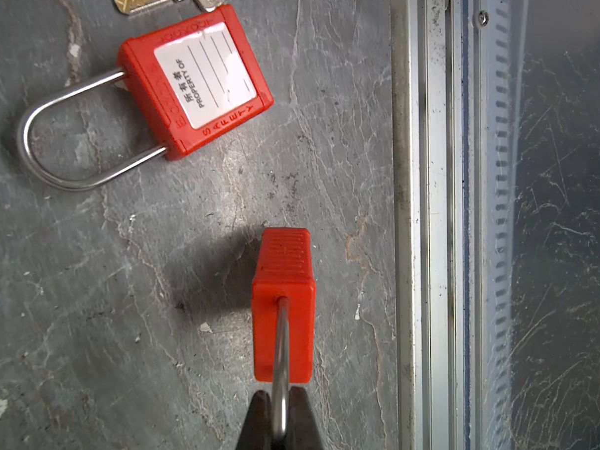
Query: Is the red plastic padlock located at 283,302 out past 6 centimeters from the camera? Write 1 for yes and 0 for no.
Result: 1
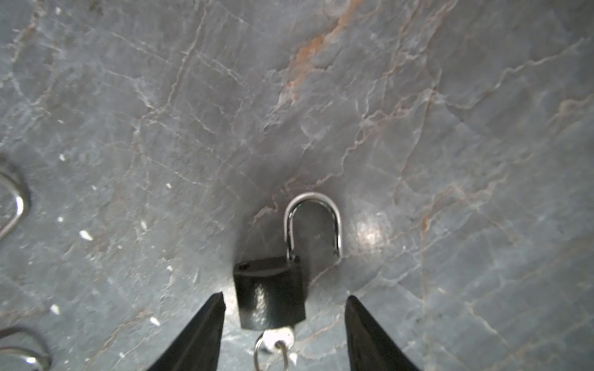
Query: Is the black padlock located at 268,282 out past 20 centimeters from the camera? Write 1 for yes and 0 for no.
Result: 0
